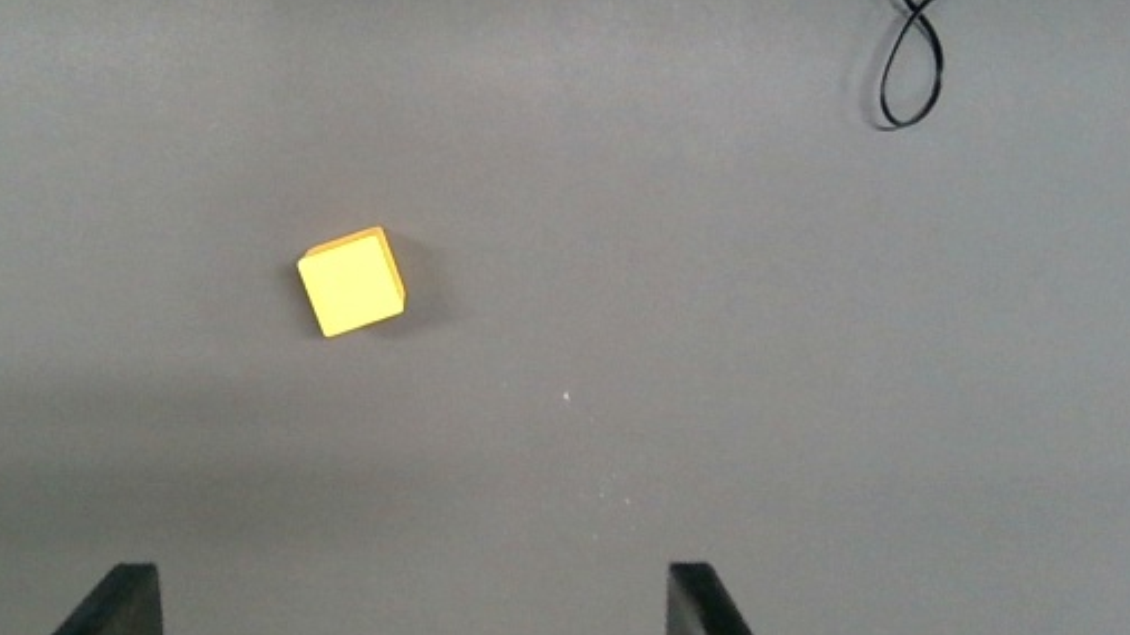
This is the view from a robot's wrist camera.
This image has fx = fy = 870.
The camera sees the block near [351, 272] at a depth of 51.1 centimeters.
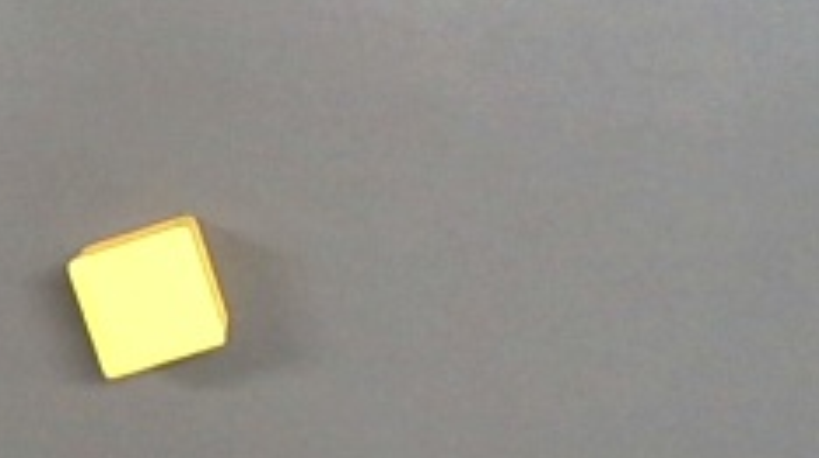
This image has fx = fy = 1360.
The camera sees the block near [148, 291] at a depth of 53.0 centimeters.
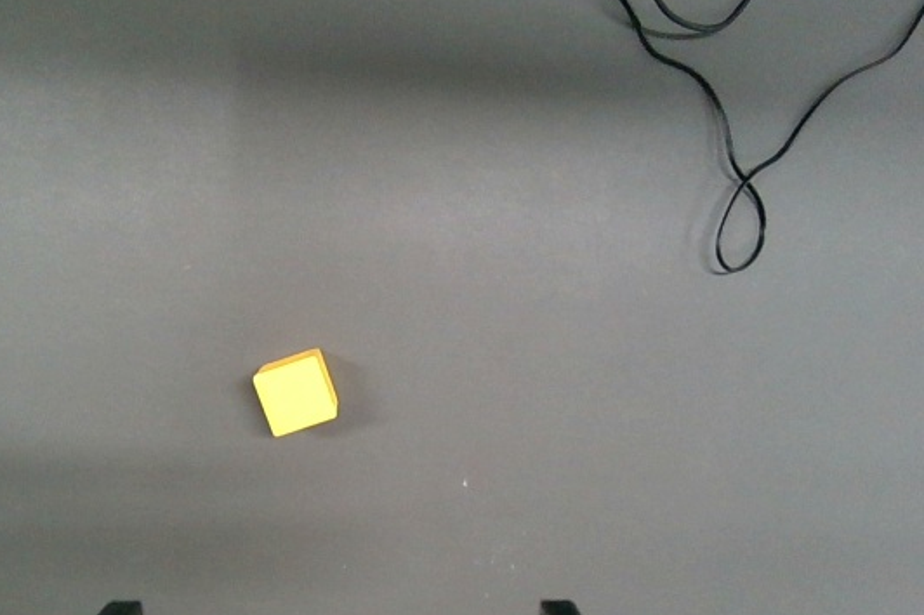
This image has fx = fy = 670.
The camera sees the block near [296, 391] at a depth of 50.1 centimeters.
